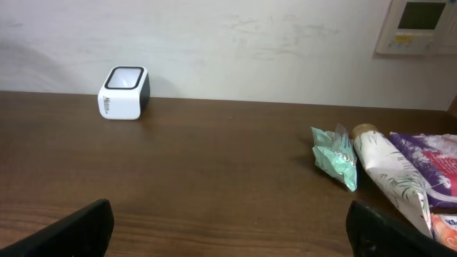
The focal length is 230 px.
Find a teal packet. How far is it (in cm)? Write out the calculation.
Position in the image: (335, 156)
Endpoints: (315, 161), (356, 156)
Apparent size = sqrt((356 - 315)**2 + (161 - 156)**2) = 41 px
Actual size ~ 6.1 cm
Depth = focal length * actual size / apparent size = 230 * 6.1 / 41 = 34.2 cm
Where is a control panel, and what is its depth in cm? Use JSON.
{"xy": [421, 25], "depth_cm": 51.9}
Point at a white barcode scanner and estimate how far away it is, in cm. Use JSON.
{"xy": [123, 91], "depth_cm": 49.5}
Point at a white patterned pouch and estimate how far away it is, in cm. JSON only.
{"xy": [389, 171], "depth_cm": 33.4}
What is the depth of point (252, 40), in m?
0.554
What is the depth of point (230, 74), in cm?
59.6
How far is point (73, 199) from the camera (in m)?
0.315
